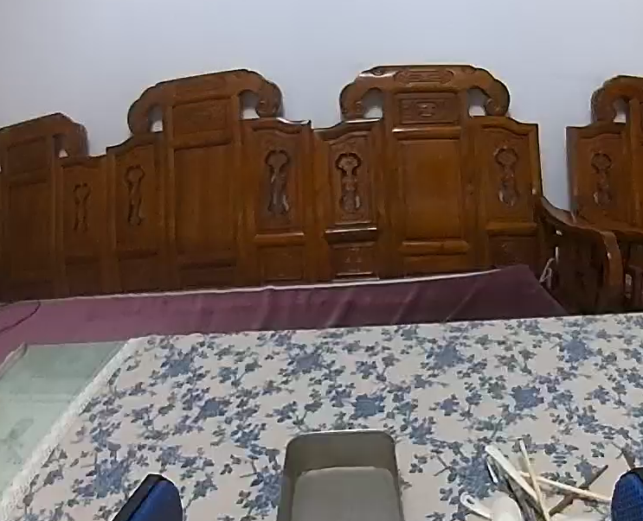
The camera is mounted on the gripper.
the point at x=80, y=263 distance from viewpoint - 173 centimetres
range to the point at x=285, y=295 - 152 centimetres
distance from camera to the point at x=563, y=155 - 159 centimetres
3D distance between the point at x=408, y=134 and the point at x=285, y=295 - 62 centimetres
